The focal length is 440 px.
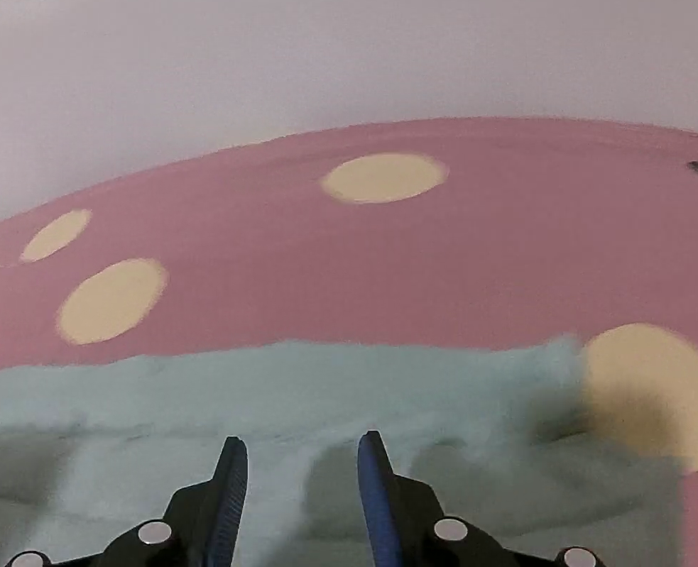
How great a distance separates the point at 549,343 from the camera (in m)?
0.22

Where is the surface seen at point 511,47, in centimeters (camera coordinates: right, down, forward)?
(20.7, -29.9, 45.9)

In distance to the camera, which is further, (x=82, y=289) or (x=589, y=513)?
(x=82, y=289)

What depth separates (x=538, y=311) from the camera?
0.810 ft

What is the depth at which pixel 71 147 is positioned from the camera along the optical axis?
1.816 feet

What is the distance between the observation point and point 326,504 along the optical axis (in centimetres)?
17.0

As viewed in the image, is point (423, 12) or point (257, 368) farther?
point (423, 12)

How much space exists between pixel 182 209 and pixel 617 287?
0.39 meters

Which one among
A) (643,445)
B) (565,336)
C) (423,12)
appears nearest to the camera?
(643,445)

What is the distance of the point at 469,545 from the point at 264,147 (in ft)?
1.63

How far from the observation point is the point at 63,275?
370mm

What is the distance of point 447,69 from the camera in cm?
48.6

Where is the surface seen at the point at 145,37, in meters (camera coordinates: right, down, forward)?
(-0.252, -0.336, 0.461)

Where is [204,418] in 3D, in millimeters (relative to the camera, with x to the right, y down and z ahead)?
(-77, 71, 214)

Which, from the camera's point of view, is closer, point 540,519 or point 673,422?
point 540,519

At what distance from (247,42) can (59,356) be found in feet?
1.38

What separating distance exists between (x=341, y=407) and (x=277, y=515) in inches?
2.45

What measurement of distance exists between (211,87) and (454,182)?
0.35m

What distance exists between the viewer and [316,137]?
0.49 m

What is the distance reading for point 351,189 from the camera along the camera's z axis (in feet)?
1.26

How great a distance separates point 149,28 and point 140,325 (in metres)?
0.42

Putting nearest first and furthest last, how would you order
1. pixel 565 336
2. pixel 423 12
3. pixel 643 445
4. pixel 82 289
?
pixel 643 445 → pixel 565 336 → pixel 82 289 → pixel 423 12

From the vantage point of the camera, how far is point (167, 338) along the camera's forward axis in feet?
0.90
